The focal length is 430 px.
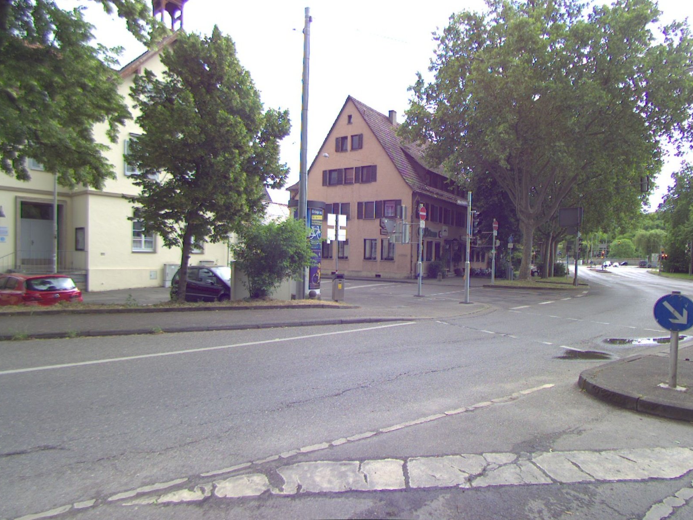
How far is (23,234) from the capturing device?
21873mm

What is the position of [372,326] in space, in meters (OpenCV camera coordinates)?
(0.57, 1.41, 9.33)

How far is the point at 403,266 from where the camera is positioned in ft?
107

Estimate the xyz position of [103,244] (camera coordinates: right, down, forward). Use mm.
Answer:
(-11851, -735, 21388)

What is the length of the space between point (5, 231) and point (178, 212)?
15.8m

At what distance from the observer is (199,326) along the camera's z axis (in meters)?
8.59

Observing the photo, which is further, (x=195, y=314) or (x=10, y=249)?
(x=10, y=249)

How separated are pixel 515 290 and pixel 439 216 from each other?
52.3ft

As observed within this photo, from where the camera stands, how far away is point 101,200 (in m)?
21.2

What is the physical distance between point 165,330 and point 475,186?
31615 millimetres

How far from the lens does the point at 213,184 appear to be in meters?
9.98

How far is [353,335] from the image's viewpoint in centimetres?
866

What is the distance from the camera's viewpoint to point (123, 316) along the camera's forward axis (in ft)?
29.4

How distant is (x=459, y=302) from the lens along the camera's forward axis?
49.6 feet

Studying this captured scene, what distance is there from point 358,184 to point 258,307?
82.7 feet

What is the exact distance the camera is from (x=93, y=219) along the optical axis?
21.0 metres

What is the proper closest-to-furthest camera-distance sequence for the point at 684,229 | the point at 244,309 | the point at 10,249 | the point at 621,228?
1. the point at 244,309
2. the point at 10,249
3. the point at 621,228
4. the point at 684,229

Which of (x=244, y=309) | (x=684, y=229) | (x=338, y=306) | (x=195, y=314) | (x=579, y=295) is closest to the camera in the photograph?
(x=195, y=314)

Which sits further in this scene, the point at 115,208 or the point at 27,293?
the point at 115,208

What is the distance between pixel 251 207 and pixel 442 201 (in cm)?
2792

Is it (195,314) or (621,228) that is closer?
(195,314)

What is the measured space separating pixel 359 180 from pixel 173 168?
79.8 ft

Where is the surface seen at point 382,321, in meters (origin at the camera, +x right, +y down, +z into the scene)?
(0.86, 1.40, 10.03)
